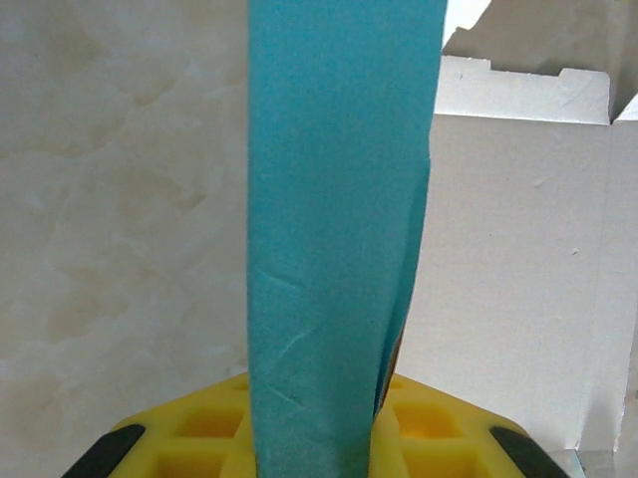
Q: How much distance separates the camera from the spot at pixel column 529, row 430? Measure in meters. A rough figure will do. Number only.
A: 0.23
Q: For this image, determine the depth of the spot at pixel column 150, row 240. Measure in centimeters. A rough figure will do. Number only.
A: 16
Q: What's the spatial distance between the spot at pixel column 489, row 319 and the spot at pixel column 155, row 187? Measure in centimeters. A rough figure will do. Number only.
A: 18
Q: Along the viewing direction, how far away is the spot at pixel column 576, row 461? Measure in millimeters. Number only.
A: 237
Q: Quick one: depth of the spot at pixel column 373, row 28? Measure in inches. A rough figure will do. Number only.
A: 2
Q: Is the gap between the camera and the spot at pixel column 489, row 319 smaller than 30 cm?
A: Yes.
